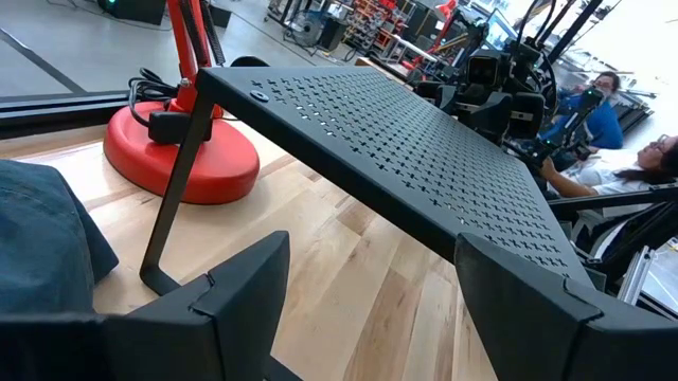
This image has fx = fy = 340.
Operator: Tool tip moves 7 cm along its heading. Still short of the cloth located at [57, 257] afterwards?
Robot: Nope.
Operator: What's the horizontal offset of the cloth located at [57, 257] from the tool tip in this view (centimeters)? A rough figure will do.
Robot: 15 cm to the left.
